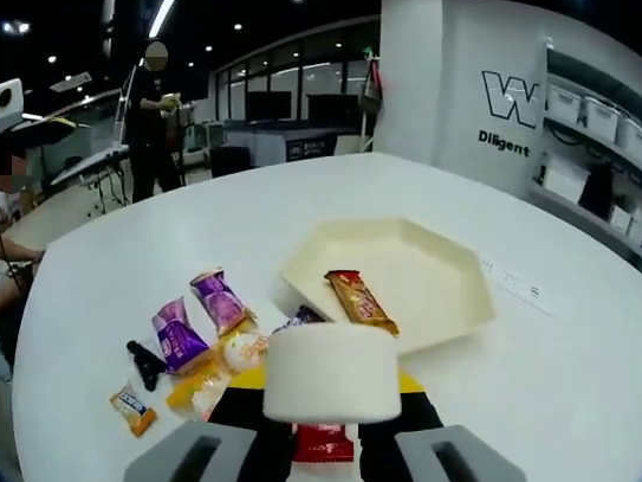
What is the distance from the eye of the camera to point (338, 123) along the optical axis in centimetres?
252.1

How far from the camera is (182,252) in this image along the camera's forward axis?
0.987 feet

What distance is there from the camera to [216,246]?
0.315 m

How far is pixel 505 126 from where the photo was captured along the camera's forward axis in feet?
5.484

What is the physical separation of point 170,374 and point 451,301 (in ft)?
0.871

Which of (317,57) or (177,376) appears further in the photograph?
(317,57)

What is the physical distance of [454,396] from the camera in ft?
0.466

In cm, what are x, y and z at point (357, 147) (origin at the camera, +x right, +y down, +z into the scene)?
(38.1, -97.9, 246.8)

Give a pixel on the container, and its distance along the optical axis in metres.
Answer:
(438, 268), 0.279 metres

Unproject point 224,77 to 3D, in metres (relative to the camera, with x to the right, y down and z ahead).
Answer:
(-2.212, -3.786, 4.537)

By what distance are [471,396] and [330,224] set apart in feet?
0.793

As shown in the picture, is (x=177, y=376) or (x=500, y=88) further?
(x=500, y=88)

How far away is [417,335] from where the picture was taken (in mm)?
189

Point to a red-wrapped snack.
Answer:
[323, 443]

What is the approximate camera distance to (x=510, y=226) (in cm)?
42.9

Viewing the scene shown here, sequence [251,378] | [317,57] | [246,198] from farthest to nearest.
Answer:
[317,57] → [246,198] → [251,378]

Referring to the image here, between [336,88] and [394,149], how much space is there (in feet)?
5.753

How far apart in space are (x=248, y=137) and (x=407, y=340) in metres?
2.581

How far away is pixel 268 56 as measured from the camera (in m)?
3.920
